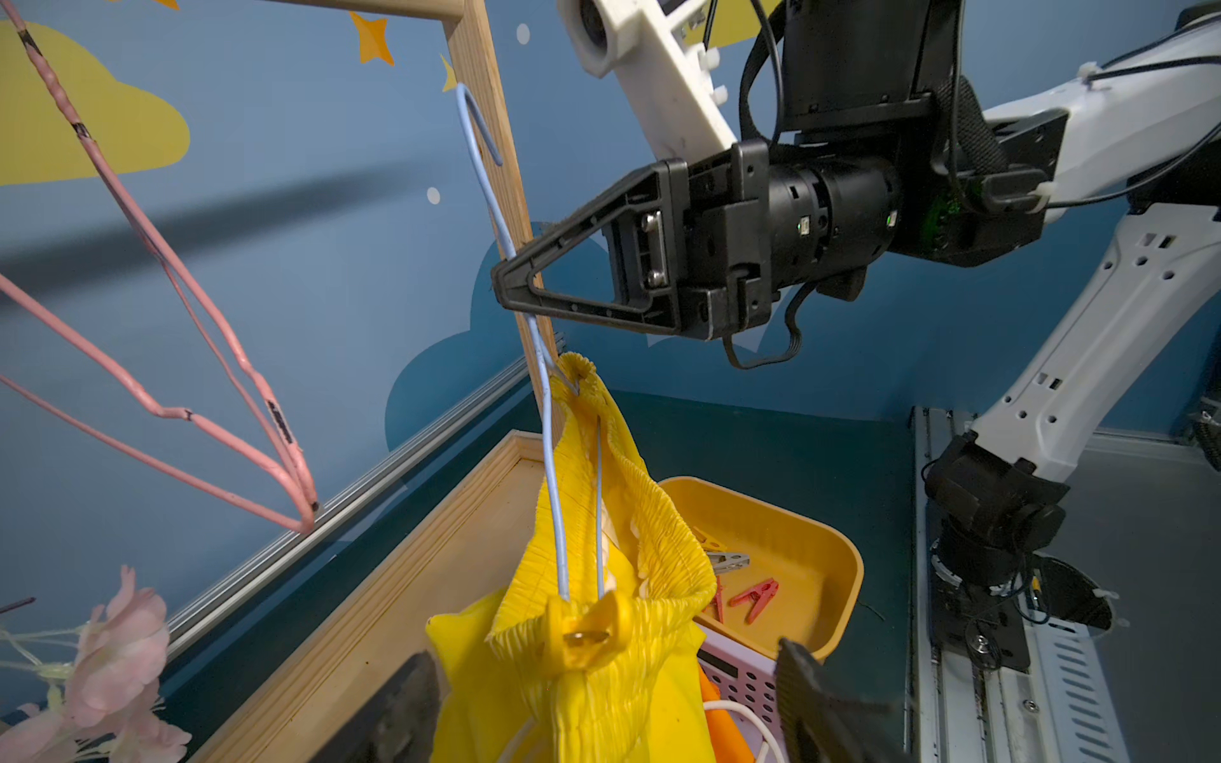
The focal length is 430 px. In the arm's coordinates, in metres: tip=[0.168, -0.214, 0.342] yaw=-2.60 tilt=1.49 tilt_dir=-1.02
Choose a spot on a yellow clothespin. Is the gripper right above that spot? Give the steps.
Yellow clothespin: at (600, 639)
Spot straight below the gripper: below the image
Error right in the image ≈ -0.005 m
Error up in the image ≈ 0.024 m
Image right, in the arm's axes = (cos(yaw), sin(yaw)) = (cos(-2.60), sin(-2.60)) = (-0.857, -0.516)
Image up, in the arm's axes = (-sin(yaw), cos(yaw)) = (0.516, -0.857)
Move = error right * image right + error up * image up = -0.005 * (-0.857, -0.516) + 0.024 * (0.516, -0.857) = (0.017, -0.018) m
New position = tip + move = (0.168, -0.214) + (0.017, -0.018) = (0.185, -0.232) m
Length of the move = sqrt(0.017^2 + (-0.018)^2) = 0.025 m
Lined up (within 0.02 m)? 0.025 >= 0.02, so no
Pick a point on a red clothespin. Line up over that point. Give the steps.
Red clothespin: at (760, 594)
Spot straight below the gripper: below the image
Error right in the image ≈ 0.124 m
Error up in the image ≈ 0.244 m
Image right, in the arm's axes = (cos(yaw), sin(yaw)) = (cos(-2.60), sin(-2.60)) = (-0.857, -0.516)
Image up, in the arm's axes = (-sin(yaw), cos(yaw)) = (0.516, -0.857)
Move = error right * image right + error up * image up = 0.124 * (-0.857, -0.516) + 0.244 * (0.516, -0.857) = (0.020, -0.273) m
New position = tip + move = (0.168, -0.214) + (0.020, -0.273) = (0.188, -0.487) m
Length of the move = sqrt(0.020^2 + (-0.273)^2) = 0.274 m
Already lined up (within 0.02 m)? 0.274 >= 0.02, so no
